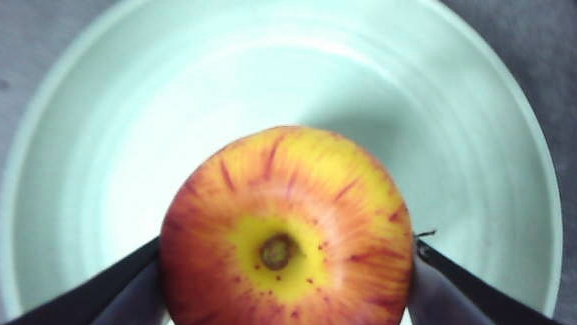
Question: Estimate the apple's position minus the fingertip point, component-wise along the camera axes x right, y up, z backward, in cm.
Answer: (0.0, 0.3, 2.6)

